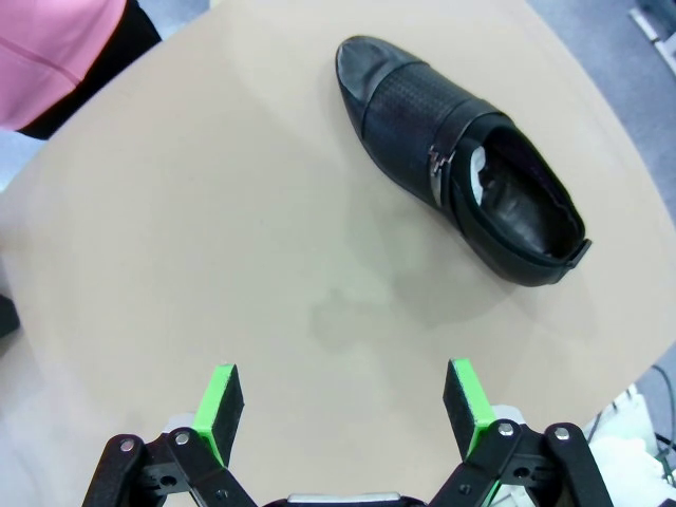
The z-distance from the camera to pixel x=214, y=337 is 0.338m.
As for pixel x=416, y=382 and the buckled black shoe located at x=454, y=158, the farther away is pixel x=416, y=382.
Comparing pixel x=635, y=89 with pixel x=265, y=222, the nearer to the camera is pixel x=265, y=222.
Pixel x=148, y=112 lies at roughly 0.354m from the camera.
